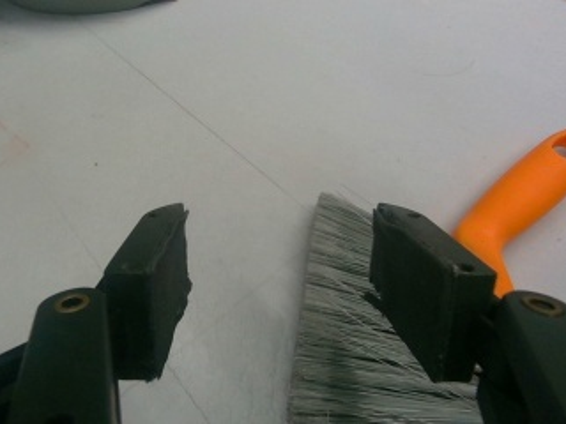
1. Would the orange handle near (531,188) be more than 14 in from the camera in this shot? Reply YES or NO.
NO
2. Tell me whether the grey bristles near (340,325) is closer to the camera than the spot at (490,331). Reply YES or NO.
NO
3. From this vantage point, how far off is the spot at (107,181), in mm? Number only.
195
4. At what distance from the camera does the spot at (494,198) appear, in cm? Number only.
18.7
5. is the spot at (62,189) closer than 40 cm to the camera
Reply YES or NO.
YES
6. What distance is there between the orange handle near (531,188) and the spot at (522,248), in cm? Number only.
2.8
